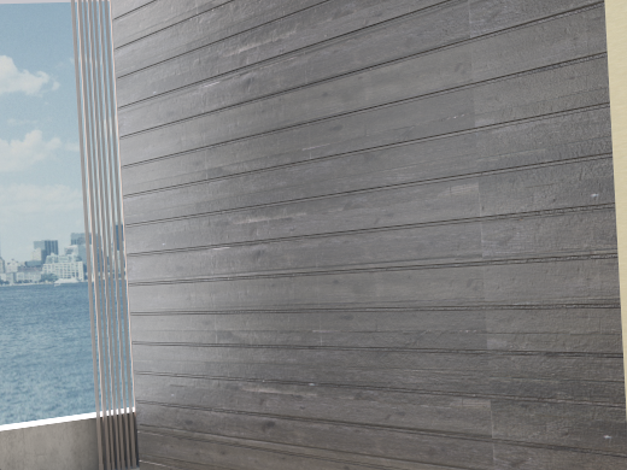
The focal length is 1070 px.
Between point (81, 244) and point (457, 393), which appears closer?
point (457, 393)

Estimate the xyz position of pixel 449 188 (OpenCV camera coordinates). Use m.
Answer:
(0.39, -0.13, 3.15)

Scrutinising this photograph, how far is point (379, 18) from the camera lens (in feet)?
11.0

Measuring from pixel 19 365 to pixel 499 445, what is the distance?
31.3 meters

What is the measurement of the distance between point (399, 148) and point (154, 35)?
1491 mm

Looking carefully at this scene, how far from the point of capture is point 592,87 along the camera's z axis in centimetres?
277

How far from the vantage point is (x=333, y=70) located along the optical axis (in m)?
3.53

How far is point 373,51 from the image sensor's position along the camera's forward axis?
11.1 ft

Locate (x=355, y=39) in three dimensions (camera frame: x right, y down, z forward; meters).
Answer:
(0.13, -0.62, 3.44)

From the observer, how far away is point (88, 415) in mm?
5117

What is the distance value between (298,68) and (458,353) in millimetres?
1158

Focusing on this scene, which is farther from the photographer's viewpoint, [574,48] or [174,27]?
[174,27]

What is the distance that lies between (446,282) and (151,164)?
1.69 meters

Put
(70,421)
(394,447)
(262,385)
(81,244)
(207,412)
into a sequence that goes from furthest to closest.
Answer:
(81,244) > (70,421) > (207,412) > (262,385) > (394,447)

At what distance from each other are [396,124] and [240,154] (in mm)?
805

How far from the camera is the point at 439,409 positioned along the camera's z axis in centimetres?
319

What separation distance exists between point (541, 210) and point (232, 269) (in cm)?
143

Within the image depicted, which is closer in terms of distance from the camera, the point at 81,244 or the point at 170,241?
the point at 170,241

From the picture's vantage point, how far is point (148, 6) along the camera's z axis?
4384mm

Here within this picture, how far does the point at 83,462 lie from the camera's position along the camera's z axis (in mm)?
4958

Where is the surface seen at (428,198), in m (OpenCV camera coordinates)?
(0.34, -0.11, 3.21)

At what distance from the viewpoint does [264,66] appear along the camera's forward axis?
12.5 feet

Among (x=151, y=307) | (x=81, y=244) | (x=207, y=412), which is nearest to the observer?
(x=207, y=412)
